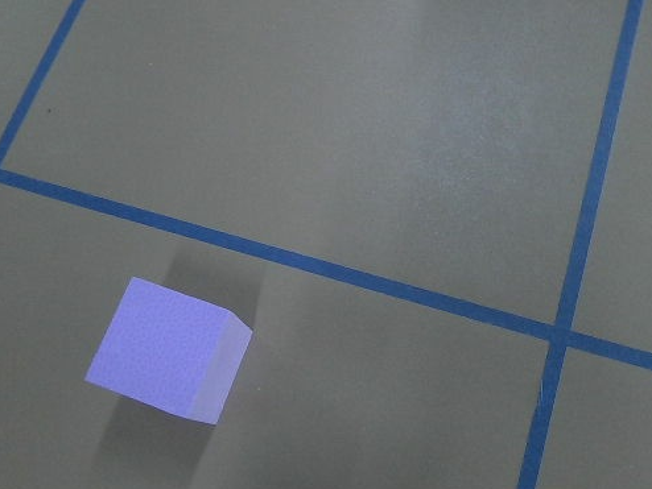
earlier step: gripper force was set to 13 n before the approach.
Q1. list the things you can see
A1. purple block, blue lines, grey surface

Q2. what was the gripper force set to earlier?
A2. 13 n

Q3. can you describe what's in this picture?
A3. a purple block sits on a plain grey surface marked with crossing blue lines, seen from above.

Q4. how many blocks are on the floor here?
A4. there's just one block.

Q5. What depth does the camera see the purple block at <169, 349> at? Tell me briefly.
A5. The range from the camera to the purple block at <169, 349> is 0.325 m.

